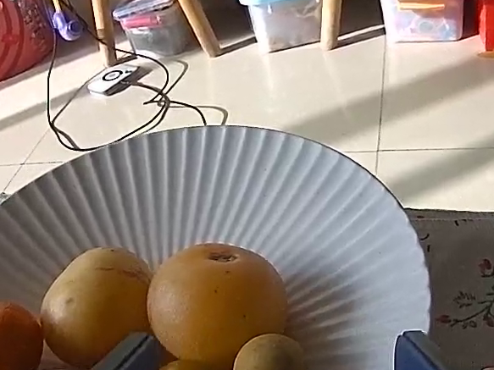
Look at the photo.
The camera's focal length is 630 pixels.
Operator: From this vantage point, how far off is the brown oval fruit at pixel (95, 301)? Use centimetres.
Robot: About 21.7 centimetres
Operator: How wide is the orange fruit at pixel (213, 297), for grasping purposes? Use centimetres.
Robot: About 4.8 centimetres
